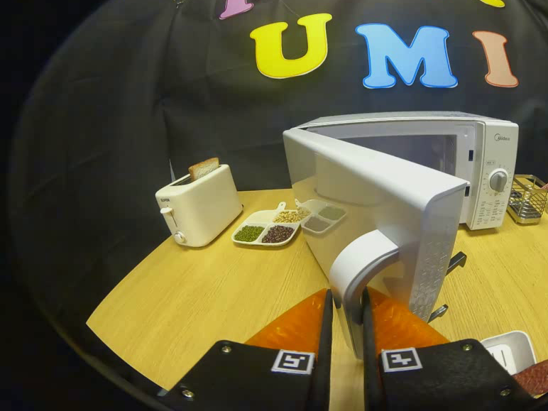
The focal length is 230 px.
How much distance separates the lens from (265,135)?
819mm

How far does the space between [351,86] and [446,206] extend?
2.470 feet

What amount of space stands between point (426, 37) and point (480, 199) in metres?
0.694

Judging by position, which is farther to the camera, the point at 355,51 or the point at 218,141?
the point at 218,141

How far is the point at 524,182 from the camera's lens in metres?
0.382

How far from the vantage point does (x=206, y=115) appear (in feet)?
2.768

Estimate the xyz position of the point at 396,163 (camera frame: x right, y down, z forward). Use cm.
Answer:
(7.0, -2.8, 11.9)

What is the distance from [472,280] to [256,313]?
0.330 metres

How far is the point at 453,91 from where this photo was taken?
0.514m

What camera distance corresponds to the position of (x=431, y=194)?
0.259 ft

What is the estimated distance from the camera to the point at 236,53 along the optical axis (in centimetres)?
71.7

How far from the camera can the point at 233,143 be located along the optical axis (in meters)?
0.863

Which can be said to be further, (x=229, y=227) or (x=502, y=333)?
(x=229, y=227)

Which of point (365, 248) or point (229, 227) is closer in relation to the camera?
point (365, 248)

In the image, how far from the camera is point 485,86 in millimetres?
443

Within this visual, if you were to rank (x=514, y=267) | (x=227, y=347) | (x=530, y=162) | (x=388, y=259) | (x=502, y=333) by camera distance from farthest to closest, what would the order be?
1. (x=530, y=162)
2. (x=514, y=267)
3. (x=502, y=333)
4. (x=388, y=259)
5. (x=227, y=347)

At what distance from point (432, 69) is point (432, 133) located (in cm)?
52.7

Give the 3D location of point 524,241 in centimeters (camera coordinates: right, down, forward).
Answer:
(43.1, 8.5, 22.6)

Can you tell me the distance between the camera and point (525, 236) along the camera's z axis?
0.235 metres

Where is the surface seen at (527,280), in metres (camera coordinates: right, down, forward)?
(0.349, 0.138, 0.164)

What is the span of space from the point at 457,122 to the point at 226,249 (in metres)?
0.541

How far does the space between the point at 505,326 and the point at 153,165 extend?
1112 millimetres

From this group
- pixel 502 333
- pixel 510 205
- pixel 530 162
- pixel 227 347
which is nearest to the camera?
pixel 227 347
